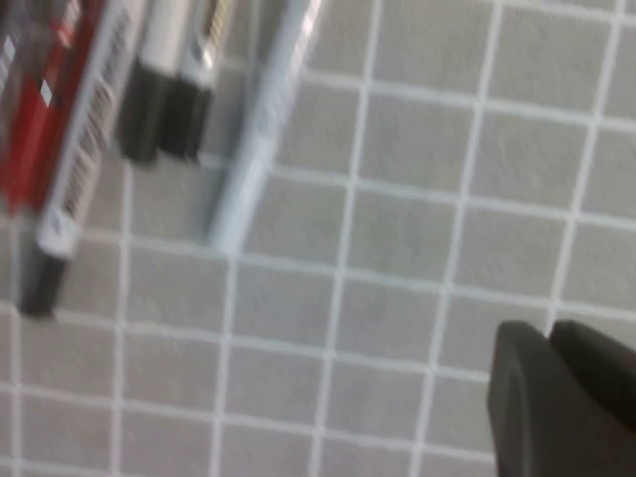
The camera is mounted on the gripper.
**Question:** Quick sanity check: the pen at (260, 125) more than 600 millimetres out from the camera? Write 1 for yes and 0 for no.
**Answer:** 0

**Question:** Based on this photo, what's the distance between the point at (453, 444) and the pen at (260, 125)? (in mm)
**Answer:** 177 millimetres.

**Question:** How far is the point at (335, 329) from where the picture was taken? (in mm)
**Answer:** 281 millimetres.

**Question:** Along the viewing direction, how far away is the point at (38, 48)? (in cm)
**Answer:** 24.9 centimetres.

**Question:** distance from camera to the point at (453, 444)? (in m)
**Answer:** 0.293 metres.

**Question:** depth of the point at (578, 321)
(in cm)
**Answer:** 27.5 centimetres.

